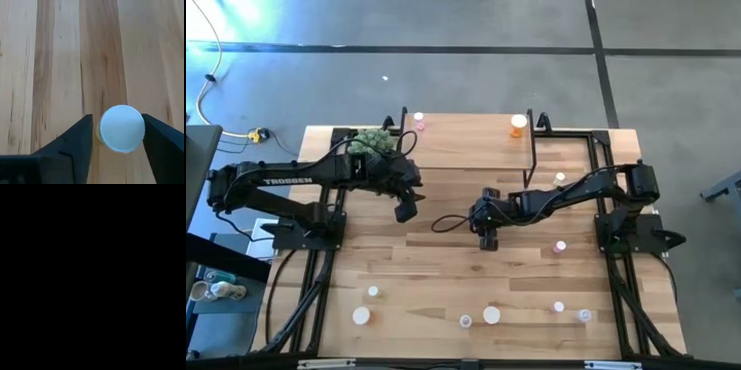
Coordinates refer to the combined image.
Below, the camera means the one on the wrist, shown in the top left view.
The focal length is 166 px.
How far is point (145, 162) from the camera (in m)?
0.147
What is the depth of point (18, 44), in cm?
15.9
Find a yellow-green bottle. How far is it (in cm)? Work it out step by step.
Location: (121, 128)
Edges: (102, 114), (141, 142)
Size in pixels = √((141 − 102)² + (142 − 114)²) = 48 px
Real size ≈ 2.6 cm
Distance = focal length × real size ÷ size in pixels = 166 × 2.6 ÷ 48 = 9.0 cm
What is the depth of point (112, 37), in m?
0.175
